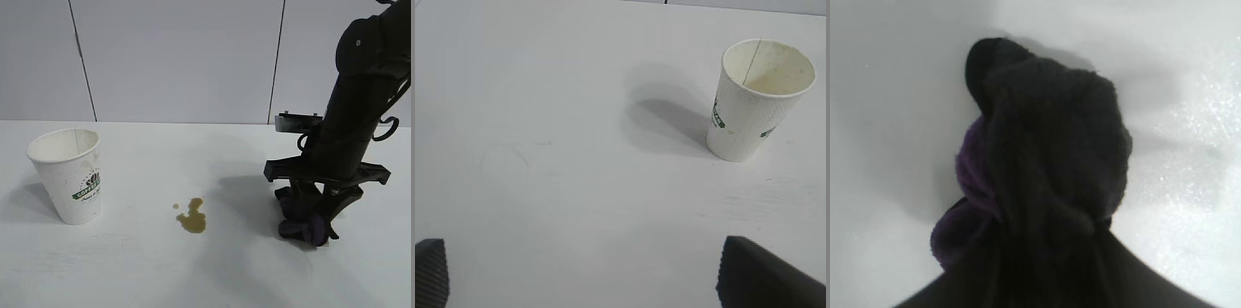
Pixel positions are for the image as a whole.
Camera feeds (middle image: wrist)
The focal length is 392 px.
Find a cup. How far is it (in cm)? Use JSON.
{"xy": [757, 102], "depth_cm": 36.7}
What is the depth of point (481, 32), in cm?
60.2
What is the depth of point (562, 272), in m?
0.381
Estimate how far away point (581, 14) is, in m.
0.635
